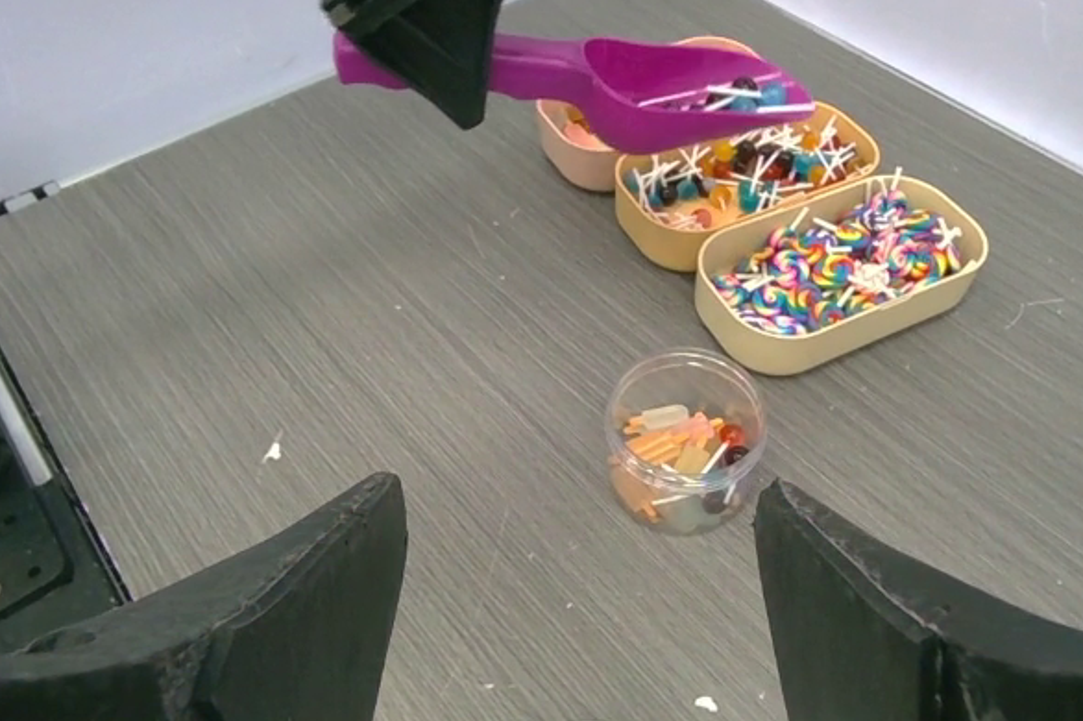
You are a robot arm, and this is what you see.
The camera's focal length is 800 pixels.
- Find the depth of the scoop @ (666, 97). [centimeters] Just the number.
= 38.2
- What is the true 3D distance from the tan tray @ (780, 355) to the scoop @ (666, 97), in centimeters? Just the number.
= 16.9
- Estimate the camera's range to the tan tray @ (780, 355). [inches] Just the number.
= 18.7
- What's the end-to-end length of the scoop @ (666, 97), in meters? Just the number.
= 0.152
